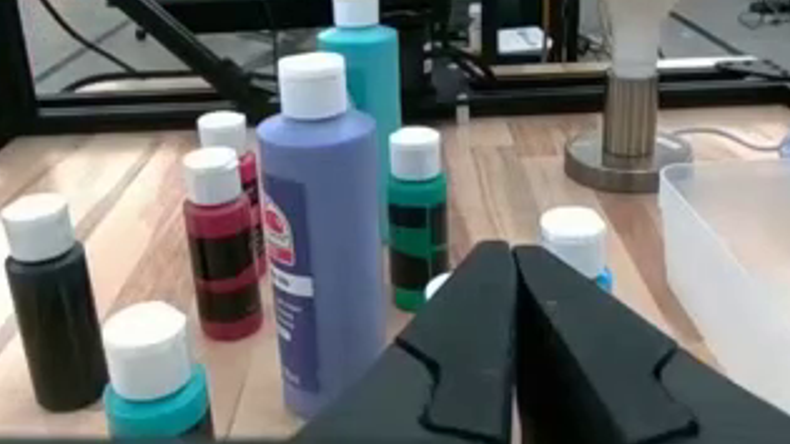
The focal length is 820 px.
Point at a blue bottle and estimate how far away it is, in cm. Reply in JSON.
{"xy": [317, 136], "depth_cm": 32.5}
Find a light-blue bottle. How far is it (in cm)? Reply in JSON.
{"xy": [362, 41], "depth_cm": 48.2}
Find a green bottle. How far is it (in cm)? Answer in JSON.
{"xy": [417, 186], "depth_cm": 43.1}
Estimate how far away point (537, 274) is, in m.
0.09
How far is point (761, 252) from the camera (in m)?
0.51
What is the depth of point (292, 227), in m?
0.34
